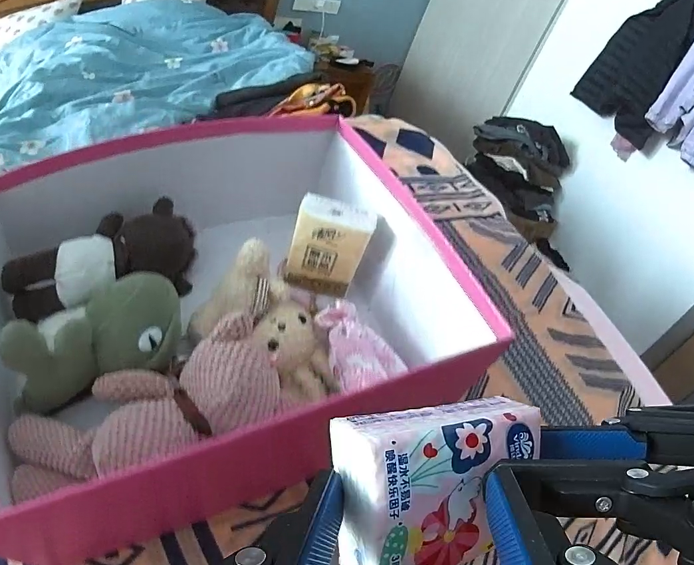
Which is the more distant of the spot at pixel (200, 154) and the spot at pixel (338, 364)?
the spot at pixel (200, 154)
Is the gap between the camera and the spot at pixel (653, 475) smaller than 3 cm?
nope
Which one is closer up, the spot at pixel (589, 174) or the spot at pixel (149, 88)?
the spot at pixel (149, 88)
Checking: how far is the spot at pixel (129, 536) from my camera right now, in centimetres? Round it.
16 cm
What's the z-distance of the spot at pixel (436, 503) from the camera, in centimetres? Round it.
10 cm
